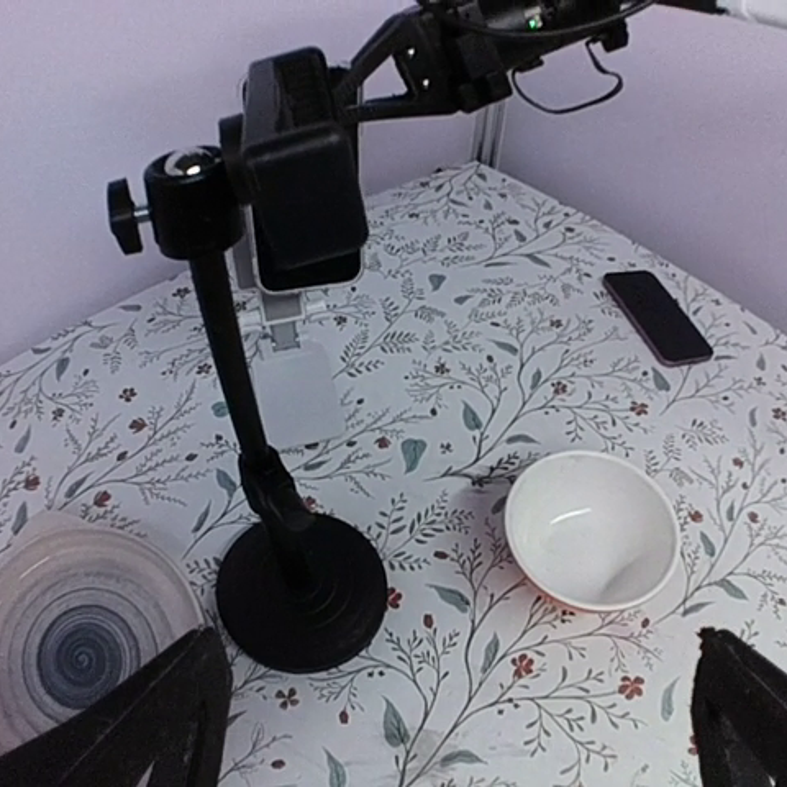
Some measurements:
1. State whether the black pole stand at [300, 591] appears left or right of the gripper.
Left
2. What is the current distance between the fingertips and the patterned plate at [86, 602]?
334 mm
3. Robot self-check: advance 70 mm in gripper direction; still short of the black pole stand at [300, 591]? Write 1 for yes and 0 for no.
1
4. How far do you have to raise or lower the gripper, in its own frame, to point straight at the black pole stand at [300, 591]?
164 mm down
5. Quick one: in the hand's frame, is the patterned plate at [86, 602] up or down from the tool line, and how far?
171 mm down
